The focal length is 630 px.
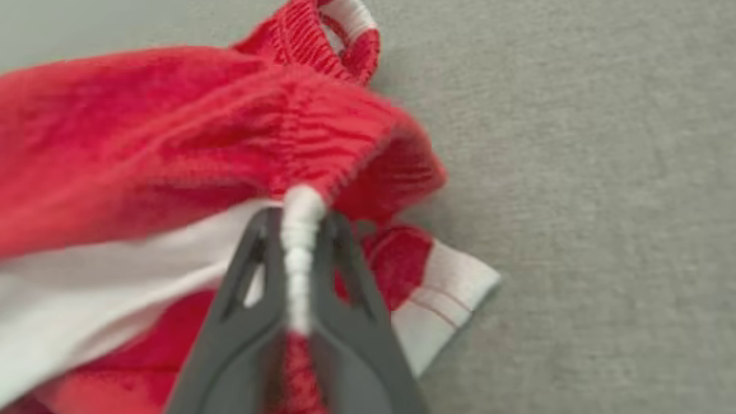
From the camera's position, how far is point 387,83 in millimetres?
224

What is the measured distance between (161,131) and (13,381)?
0.206 ft

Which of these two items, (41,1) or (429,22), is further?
(41,1)

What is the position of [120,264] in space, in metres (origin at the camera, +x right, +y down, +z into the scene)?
(-0.052, 0.012, 0.128)

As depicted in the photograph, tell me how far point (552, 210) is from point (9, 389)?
135mm

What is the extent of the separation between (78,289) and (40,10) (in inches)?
29.31

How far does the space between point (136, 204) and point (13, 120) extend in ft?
0.138

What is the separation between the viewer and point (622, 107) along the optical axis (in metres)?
0.180

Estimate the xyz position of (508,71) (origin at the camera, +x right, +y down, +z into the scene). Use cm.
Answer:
(4.5, -4.4, 20.7)

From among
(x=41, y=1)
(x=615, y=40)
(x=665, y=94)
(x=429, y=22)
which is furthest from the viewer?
(x=41, y=1)

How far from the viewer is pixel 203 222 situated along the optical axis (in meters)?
0.125

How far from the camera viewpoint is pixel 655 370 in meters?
0.133

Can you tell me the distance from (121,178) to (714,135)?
0.470 feet

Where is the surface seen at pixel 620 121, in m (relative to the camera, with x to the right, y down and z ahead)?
(0.068, -0.024, 0.177)

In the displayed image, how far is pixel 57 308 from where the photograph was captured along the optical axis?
0.422ft

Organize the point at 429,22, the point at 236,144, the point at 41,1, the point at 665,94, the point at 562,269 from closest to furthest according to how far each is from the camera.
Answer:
1. the point at 236,144
2. the point at 562,269
3. the point at 665,94
4. the point at 429,22
5. the point at 41,1

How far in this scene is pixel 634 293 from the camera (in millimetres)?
145

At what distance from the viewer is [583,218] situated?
0.526 feet

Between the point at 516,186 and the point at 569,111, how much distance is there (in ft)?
0.100

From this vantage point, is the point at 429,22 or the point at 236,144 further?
the point at 429,22

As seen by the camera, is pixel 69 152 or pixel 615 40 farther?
pixel 615 40

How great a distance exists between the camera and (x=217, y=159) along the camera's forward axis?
0.120 metres

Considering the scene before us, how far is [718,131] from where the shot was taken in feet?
0.538
